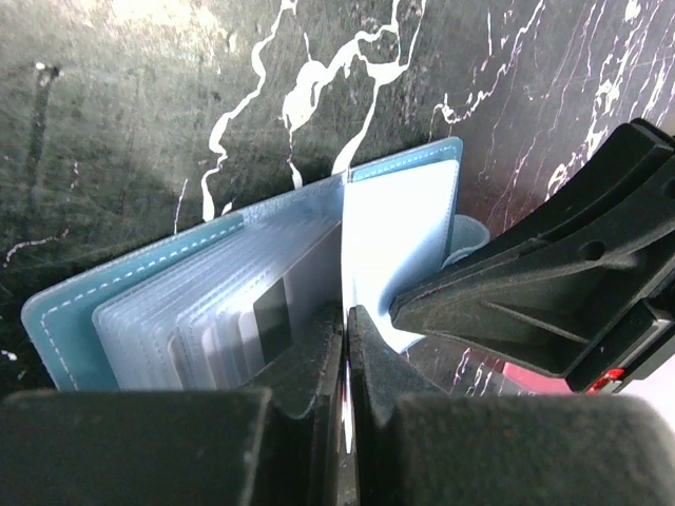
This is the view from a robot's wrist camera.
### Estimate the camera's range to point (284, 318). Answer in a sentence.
Seen from the camera, point (284, 318) lies at a depth of 12.7 cm.

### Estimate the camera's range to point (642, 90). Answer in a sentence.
Seen from the camera, point (642, 90) lies at a depth of 34.6 cm.

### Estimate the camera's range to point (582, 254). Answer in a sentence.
Seen from the camera, point (582, 254) lies at a depth of 16.3 cm.

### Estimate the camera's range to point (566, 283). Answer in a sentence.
Seen from the camera, point (566, 283) lies at a depth of 17.9 cm.

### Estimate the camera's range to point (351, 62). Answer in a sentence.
Seen from the camera, point (351, 62) lies at a depth of 14.1 cm.

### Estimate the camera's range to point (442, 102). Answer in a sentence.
Seen from the camera, point (442, 102) lies at a depth of 17.9 cm.

